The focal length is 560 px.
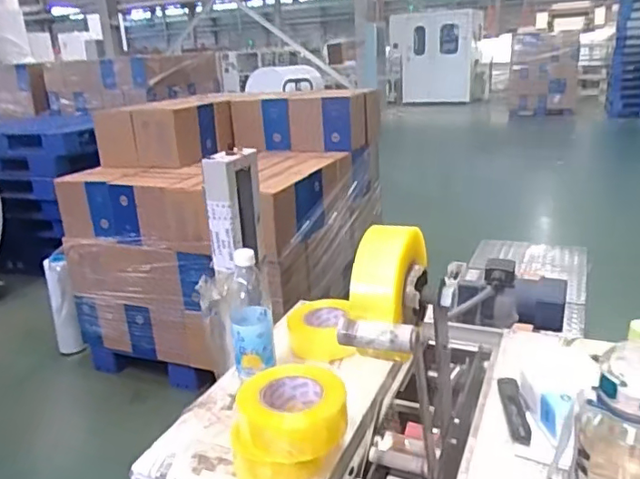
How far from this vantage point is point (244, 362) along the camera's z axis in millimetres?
864

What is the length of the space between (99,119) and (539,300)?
2299mm

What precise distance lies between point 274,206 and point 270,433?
1.386 m

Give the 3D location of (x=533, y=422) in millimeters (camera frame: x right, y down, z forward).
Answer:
(290, 249, 759)

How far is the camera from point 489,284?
1.038 meters

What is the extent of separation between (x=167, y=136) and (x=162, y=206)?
427 mm

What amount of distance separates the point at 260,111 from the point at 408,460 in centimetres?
237.6

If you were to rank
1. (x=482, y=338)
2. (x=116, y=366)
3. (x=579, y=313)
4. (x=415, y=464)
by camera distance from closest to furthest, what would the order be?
(x=415, y=464) → (x=482, y=338) → (x=579, y=313) → (x=116, y=366)

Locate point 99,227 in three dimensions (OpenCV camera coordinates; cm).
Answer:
(-99.8, -5.6, 251.7)

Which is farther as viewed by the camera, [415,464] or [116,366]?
[116,366]

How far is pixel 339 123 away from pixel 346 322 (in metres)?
2.208

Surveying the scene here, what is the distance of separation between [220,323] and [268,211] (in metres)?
1.011

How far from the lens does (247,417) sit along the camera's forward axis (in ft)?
2.280

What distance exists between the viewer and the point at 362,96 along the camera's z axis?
2.775 metres

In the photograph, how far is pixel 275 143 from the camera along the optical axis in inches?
113.56

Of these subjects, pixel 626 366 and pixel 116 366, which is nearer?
pixel 626 366

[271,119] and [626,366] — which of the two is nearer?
[626,366]

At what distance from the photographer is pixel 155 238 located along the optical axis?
2367 mm

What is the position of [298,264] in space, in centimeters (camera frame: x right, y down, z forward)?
(-9.0, 10.3, 230.7)

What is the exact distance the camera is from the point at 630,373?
0.512 m

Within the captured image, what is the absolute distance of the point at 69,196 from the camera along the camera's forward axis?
2468 millimetres

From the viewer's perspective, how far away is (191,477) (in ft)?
2.390

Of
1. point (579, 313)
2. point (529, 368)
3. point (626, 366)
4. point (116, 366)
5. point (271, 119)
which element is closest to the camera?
point (626, 366)
